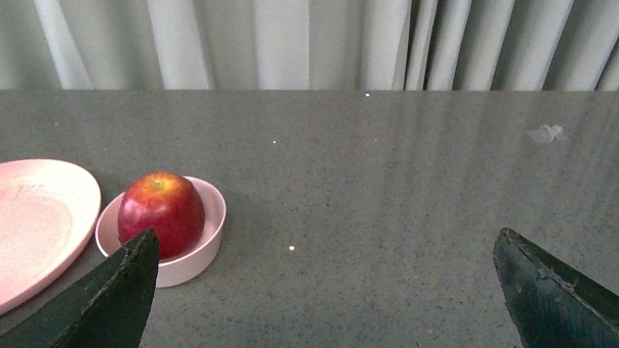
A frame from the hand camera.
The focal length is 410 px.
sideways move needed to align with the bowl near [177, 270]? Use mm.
111 millimeters left.
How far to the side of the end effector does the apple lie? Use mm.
123 millimeters left.
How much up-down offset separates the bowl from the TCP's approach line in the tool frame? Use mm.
204 millimeters down.
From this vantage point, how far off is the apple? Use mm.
356 millimeters.
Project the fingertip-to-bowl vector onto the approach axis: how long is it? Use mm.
181 millimeters.
